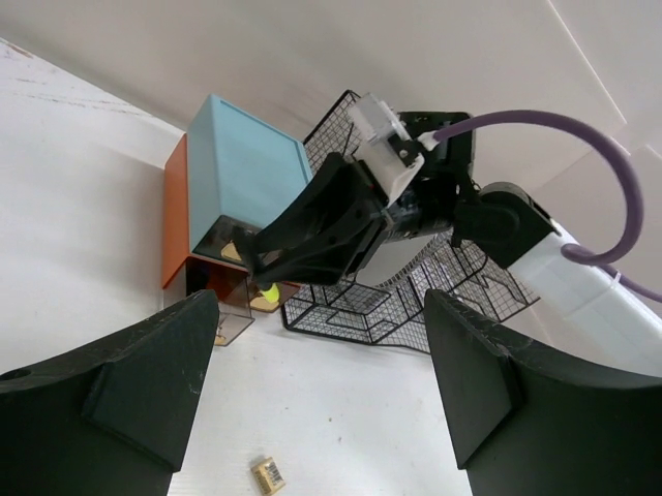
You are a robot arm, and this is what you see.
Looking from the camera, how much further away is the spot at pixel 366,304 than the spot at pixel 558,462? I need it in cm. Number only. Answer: 64.2
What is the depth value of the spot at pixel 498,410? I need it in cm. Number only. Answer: 8.3
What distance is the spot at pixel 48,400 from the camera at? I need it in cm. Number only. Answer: 6.2
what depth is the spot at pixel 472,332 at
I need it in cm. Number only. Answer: 9.8
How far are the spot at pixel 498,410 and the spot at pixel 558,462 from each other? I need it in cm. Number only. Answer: 1.9
